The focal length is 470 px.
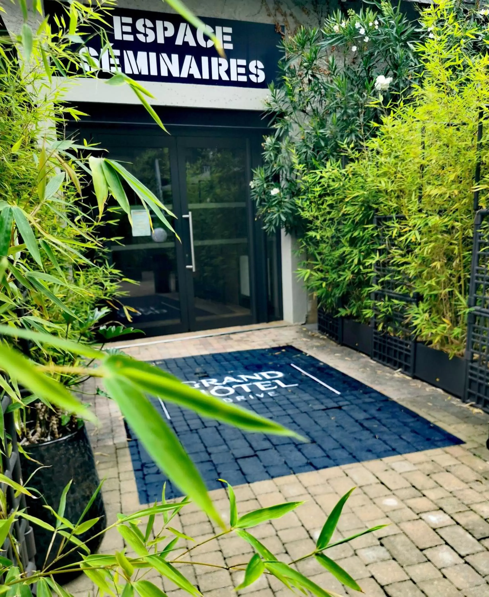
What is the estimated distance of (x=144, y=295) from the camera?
602cm

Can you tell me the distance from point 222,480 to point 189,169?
5377 mm

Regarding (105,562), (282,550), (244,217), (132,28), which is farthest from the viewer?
(244,217)

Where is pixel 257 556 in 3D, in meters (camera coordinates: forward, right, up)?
(0.87, 0.02, -0.48)

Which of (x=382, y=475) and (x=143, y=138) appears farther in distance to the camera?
(x=143, y=138)

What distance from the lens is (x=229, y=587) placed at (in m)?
2.00

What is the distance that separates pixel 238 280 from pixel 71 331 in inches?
161

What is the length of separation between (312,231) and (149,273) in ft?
6.95

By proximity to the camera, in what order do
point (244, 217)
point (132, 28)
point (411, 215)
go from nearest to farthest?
point (411, 215), point (132, 28), point (244, 217)

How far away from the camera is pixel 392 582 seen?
1972mm

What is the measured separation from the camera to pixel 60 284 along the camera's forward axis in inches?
44.2

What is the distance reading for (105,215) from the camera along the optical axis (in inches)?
213

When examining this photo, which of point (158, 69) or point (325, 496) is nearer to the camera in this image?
point (325, 496)

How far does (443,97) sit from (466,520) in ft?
9.02

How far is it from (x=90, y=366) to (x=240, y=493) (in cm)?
169

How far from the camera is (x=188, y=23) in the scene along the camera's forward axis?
559cm

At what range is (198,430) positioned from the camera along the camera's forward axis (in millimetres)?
3463

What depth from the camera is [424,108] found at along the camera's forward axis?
3.38m

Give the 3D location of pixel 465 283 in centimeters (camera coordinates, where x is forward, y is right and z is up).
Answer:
(374, 176, 12)

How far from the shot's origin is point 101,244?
2.18 m

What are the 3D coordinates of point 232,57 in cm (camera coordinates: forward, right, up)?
(573, -15, 293)

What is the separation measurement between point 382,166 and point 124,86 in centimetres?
302
